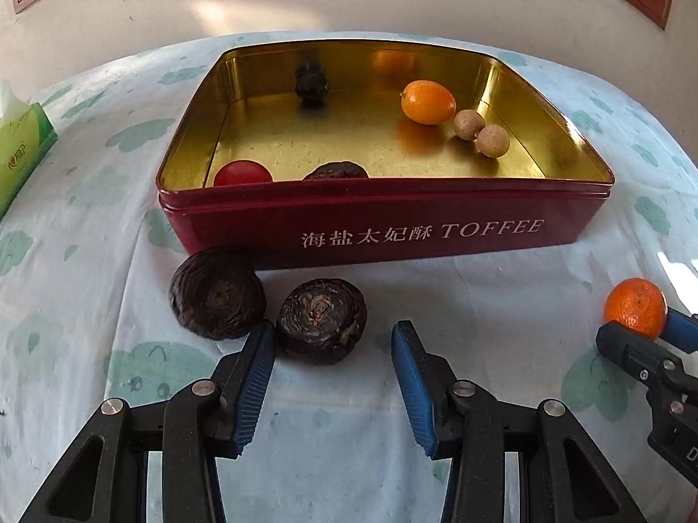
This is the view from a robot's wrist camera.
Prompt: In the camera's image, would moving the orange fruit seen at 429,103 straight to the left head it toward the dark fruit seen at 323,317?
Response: yes

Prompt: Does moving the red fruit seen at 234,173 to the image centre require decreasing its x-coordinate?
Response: no

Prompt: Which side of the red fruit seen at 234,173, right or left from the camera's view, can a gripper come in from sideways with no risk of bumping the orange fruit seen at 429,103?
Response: left

